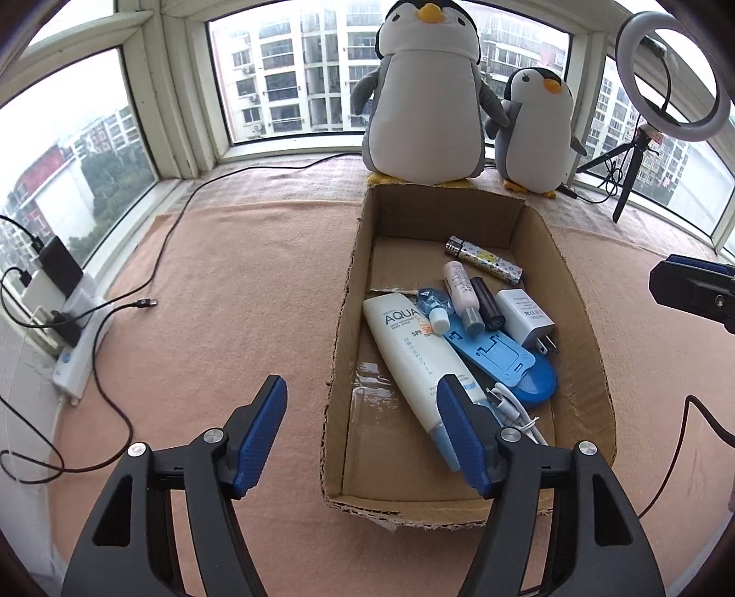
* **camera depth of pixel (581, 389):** 5.7 inches.
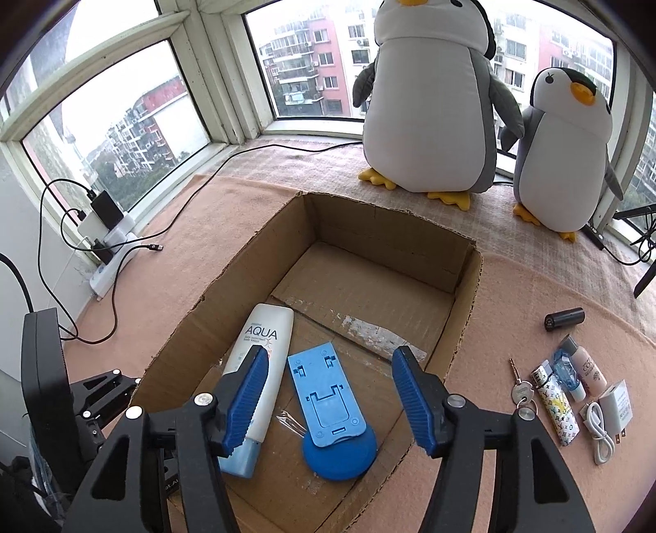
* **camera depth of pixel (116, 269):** 12.3 inches.
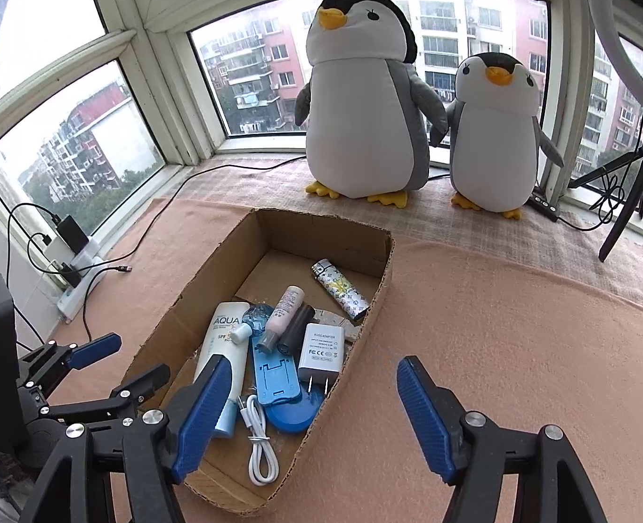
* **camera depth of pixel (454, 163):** 13.3 inches.
